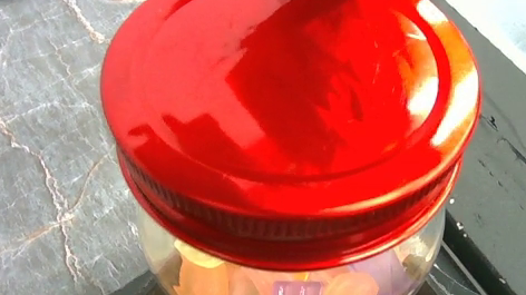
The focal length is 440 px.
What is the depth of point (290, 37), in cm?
7.5
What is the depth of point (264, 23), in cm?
7.6
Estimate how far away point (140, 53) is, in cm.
7.3
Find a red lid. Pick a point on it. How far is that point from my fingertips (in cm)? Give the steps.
Where the fingertips would meet: at (296, 264), depth ≈ 14.9 cm
Red lid: at (290, 97), depth ≈ 6.8 cm
Forward = object depth - fingertip depth = 6.8 - 14.9 = -8.1 cm
Right of the fingertips ≈ 0.0 cm
Down from the fingertips ≈ -3.6 cm
Distance = √(forward² + right² + down²) = √((-8.1)² + 0.0² + (-3.6)²) = 8.9 cm
